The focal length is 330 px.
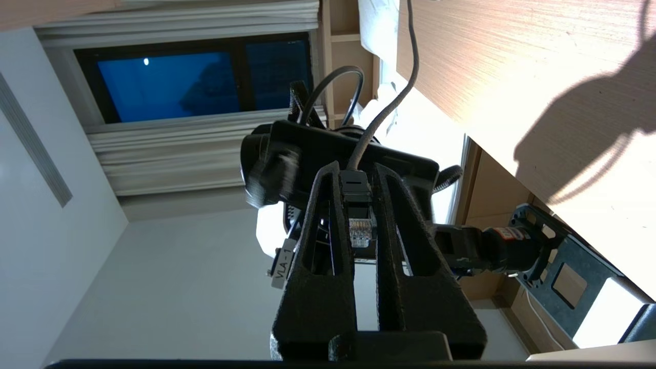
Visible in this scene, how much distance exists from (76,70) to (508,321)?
120.63 inches

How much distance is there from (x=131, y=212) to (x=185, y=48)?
1.31 m

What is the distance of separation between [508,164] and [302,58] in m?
2.12

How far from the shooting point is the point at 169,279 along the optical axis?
207.6 centimetres

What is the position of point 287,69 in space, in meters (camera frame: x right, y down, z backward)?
(-0.312, -0.859, -2.450)

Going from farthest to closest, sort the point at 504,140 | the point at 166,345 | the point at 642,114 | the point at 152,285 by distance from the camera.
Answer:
the point at 152,285 → the point at 166,345 → the point at 504,140 → the point at 642,114

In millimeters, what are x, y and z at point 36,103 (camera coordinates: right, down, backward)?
(-1686, -471, -1882)

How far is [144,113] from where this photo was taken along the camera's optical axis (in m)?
2.45

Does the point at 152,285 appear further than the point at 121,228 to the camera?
No

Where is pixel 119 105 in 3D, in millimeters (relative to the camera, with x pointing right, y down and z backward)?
(-1537, -585, -2399)

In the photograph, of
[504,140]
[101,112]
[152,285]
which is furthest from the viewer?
[101,112]

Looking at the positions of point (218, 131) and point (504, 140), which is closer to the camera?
point (504, 140)

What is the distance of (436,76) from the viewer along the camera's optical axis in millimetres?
817

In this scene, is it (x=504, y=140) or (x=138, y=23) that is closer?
(x=504, y=140)

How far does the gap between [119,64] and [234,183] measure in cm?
113.4

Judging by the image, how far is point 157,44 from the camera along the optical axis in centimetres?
223.1

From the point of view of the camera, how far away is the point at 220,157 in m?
2.49

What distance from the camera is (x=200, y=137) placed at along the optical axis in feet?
7.84

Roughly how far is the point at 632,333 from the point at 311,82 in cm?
236.1

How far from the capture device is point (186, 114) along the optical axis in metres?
2.50

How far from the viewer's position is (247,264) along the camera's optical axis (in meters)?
2.16

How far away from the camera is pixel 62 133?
2.04 metres

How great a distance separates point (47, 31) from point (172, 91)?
0.75 meters
